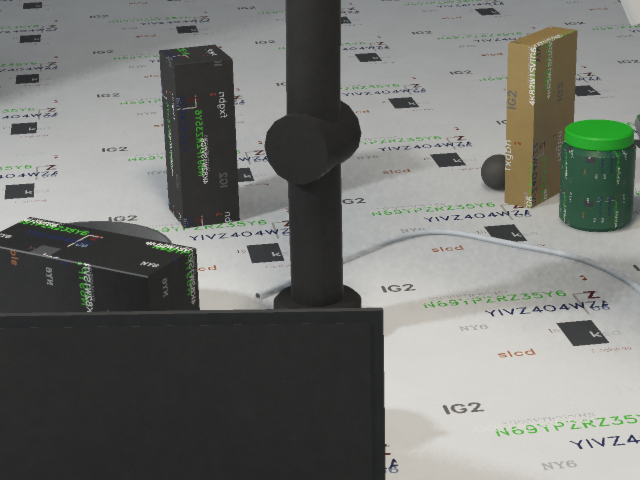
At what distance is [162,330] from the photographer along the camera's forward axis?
3.316 ft

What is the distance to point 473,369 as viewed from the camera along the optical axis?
1.368 metres

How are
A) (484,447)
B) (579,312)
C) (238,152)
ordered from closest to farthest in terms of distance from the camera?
1. (484,447)
2. (579,312)
3. (238,152)

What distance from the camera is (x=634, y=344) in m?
1.409

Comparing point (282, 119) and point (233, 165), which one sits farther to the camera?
point (233, 165)

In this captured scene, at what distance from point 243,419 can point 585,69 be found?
4.717ft

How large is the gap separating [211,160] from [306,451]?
28.79 inches

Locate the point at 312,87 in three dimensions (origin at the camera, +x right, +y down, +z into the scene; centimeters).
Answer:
(-0.7, -13.5, 134.2)

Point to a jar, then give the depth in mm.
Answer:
(597,175), 1650 mm

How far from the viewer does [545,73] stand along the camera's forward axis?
1.715 m

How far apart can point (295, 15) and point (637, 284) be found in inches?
18.19

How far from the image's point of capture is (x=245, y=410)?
3.332 ft

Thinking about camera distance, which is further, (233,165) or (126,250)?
(233,165)

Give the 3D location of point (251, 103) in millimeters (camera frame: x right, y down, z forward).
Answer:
(-99, -197, 2191)

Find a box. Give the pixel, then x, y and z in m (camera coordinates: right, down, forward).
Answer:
(200,135), at (-0.133, -0.116, 1.688)

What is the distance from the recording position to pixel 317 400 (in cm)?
101.4

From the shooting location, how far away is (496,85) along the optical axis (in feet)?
7.387

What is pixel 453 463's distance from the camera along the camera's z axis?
1.211m

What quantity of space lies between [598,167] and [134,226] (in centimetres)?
51.9
